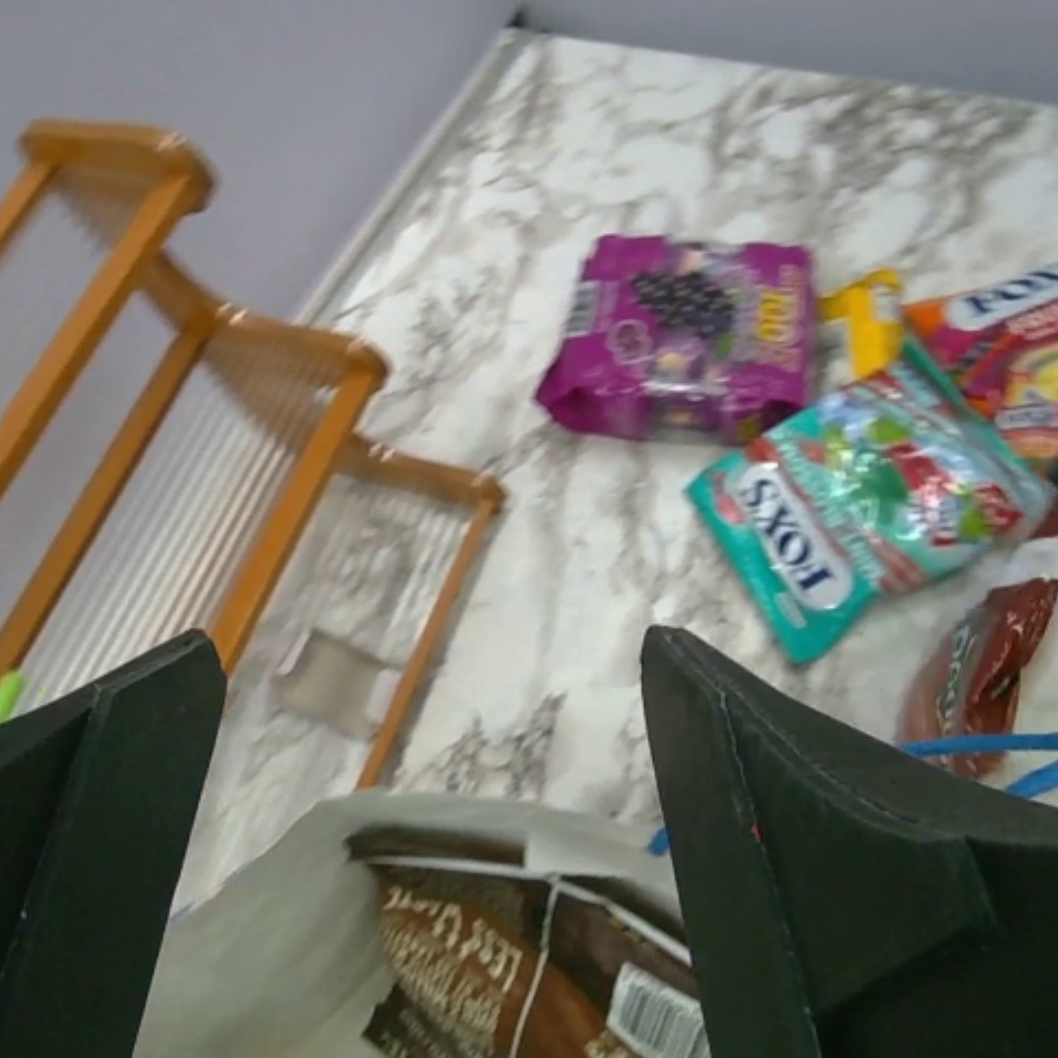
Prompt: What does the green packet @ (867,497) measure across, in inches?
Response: Looks like 6.5in.

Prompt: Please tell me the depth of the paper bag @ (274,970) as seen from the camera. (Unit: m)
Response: Close to 0.353m.

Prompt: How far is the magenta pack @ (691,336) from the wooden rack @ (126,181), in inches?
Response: About 13.4in apart.

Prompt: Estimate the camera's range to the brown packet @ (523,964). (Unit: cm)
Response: Roughly 34.2cm.

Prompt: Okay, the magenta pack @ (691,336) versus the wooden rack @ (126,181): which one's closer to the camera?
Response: The wooden rack, I think.

